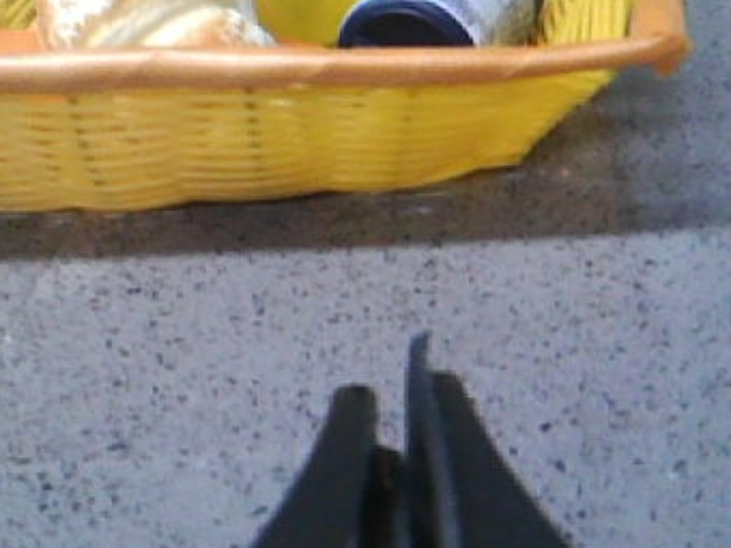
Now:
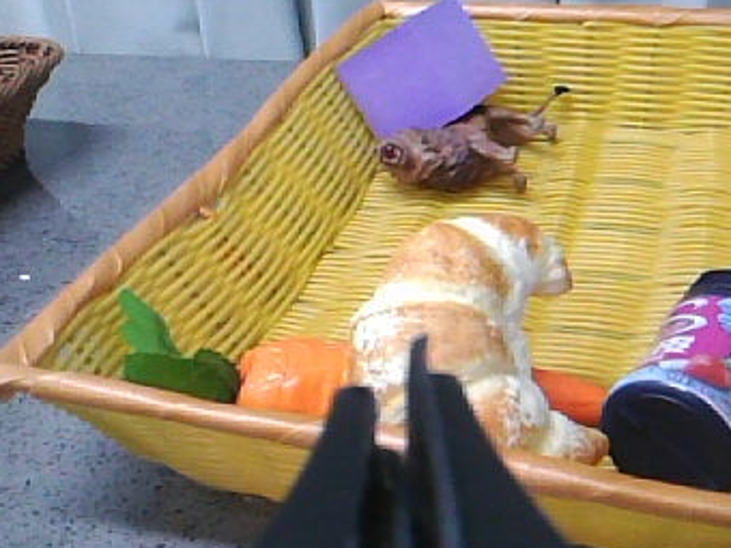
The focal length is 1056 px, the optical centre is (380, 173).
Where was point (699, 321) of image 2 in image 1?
out of view
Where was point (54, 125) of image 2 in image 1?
out of view
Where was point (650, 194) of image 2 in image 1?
out of view
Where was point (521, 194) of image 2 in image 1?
out of view
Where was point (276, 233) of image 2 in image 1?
out of view
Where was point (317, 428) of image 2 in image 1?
out of view
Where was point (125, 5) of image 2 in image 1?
out of view
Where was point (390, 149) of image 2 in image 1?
out of view
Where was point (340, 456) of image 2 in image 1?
on the gripper
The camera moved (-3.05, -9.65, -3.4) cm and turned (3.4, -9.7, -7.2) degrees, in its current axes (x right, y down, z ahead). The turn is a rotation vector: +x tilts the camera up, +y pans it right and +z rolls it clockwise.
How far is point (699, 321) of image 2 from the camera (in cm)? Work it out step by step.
Same point in image 1: out of view, so can't triangulate
Depth: about 36.8 cm
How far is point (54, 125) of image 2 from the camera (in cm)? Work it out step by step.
Same point in image 1: out of view, so can't triangulate
Depth: about 72.6 cm
